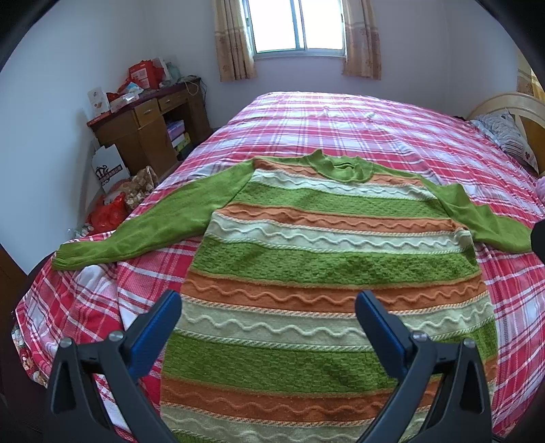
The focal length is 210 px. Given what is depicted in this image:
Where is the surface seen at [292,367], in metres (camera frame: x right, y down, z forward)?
(0.025, 0.129, 0.168)

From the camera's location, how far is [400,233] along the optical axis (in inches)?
9.95

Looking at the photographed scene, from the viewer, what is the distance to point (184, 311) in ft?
0.692

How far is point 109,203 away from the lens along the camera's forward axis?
125.9 cm

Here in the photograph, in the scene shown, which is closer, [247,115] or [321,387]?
[321,387]

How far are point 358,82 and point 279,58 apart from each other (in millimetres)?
842

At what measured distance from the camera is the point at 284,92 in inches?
45.35

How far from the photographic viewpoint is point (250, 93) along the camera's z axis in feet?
6.192

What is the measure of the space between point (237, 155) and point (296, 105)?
1.960 feet

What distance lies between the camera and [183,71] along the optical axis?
1718mm

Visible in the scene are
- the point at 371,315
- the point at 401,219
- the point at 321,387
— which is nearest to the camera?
the point at 371,315

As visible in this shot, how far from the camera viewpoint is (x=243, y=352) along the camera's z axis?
0.182 meters

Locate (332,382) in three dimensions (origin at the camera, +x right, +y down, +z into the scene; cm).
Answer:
(6.2, 14.1, 15.1)

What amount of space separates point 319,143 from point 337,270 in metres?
0.375

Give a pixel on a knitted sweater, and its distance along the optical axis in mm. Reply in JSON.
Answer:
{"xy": [327, 262], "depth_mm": 234}

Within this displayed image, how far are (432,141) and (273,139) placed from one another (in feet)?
1.853

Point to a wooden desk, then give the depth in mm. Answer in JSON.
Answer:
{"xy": [150, 126], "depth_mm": 1278}

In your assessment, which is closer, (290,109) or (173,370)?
(173,370)

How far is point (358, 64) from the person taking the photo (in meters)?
1.360
